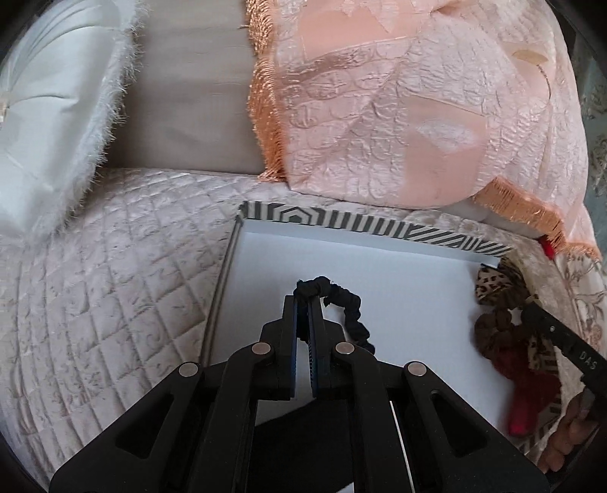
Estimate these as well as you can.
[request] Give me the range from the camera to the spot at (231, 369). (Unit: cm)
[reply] 6cm
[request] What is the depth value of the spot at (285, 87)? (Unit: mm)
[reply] 184mm
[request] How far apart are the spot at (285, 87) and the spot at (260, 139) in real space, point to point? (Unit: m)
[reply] 0.06m
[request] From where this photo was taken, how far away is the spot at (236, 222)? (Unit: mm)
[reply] 164mm
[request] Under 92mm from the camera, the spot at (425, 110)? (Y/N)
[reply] N
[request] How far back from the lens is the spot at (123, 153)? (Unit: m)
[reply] 0.26m
